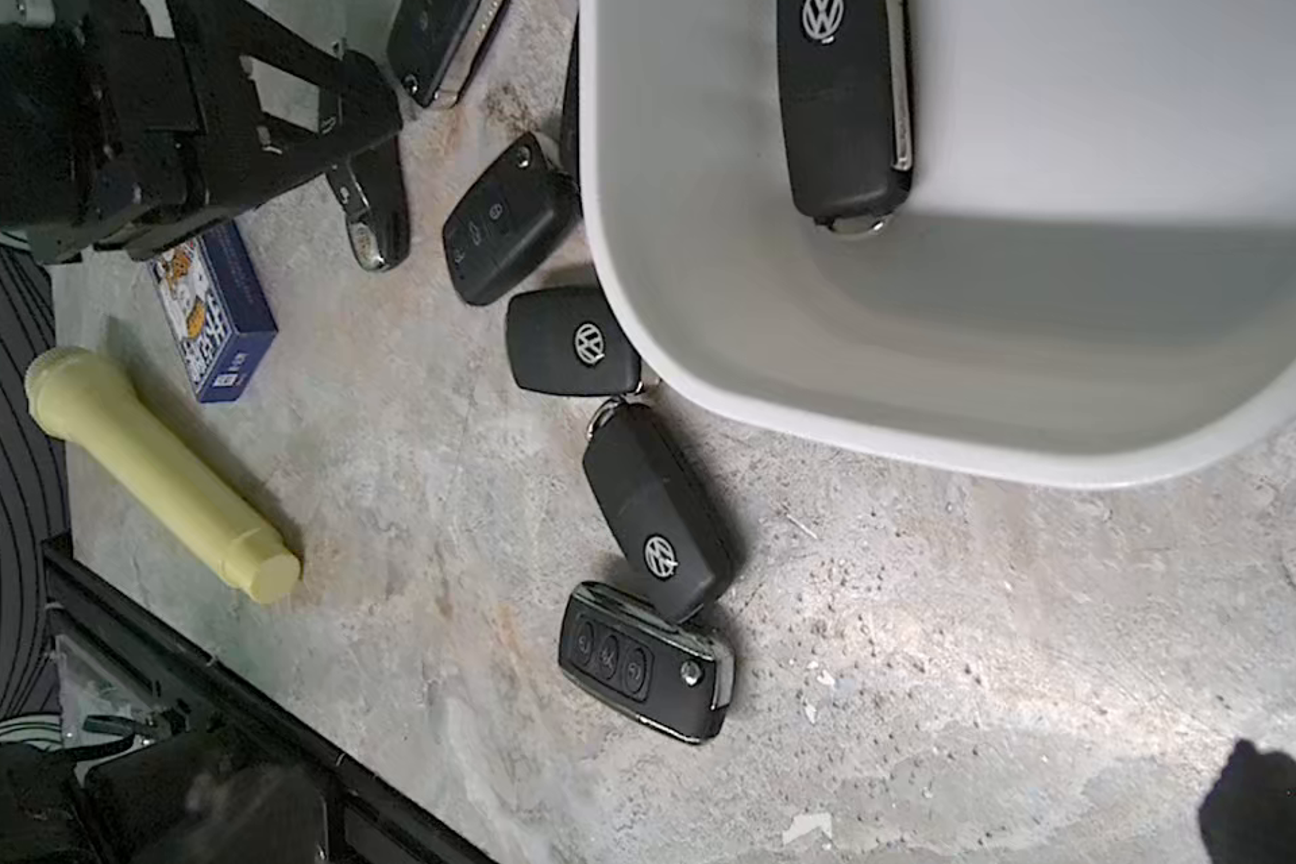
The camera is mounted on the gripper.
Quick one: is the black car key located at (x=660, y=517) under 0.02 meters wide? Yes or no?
no
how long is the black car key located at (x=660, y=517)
6.7 centimeters
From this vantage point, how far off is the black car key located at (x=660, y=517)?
28.1 centimeters
